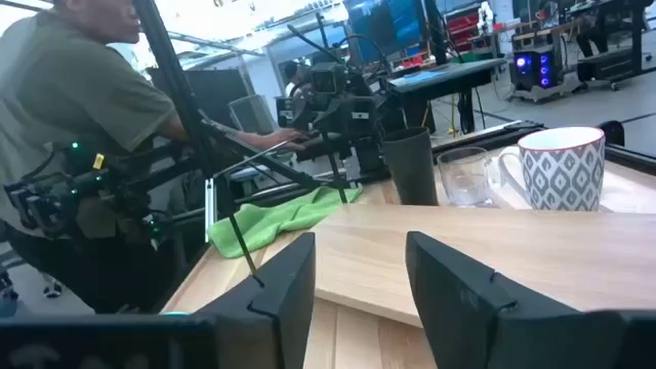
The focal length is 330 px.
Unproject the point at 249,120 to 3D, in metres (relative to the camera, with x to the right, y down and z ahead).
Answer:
(-0.603, -0.501, 2.513)

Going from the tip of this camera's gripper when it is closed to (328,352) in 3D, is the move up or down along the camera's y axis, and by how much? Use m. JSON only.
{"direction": "down", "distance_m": 0.144}

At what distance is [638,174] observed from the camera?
46.1cm

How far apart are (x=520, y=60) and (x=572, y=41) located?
25.29 inches

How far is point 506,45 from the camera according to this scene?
15.601ft

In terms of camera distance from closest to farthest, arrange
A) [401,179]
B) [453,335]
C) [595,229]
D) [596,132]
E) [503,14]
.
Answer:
[453,335]
[595,229]
[596,132]
[401,179]
[503,14]

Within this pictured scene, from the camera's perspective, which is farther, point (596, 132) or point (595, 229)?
point (596, 132)

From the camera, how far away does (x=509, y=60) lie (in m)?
4.407

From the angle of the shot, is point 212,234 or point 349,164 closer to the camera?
point 212,234

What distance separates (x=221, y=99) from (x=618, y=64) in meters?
4.445

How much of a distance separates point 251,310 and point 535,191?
439 mm

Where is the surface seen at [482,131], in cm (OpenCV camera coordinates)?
(38.0, -13.6, 82.2)

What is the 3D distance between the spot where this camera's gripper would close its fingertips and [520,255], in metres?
0.267

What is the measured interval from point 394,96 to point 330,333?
774 millimetres

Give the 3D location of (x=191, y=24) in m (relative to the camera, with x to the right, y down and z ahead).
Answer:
(-1.539, -1.811, 3.672)

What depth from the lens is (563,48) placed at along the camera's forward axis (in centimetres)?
422.5

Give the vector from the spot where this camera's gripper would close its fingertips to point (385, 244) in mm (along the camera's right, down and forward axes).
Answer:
(58, 51, 291)

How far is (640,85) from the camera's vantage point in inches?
144.65

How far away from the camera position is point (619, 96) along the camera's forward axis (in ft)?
11.508

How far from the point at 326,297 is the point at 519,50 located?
198.03 inches

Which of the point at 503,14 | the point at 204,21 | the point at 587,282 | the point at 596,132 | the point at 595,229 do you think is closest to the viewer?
the point at 587,282

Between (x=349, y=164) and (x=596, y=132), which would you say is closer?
(x=596, y=132)

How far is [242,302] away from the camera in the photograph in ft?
0.201

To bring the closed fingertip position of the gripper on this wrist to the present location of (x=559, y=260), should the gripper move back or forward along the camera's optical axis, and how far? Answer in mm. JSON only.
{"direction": "forward", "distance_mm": 179}

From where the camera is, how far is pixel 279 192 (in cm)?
84.5

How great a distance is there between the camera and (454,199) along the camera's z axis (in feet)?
1.801

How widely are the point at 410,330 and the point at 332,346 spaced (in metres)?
0.079
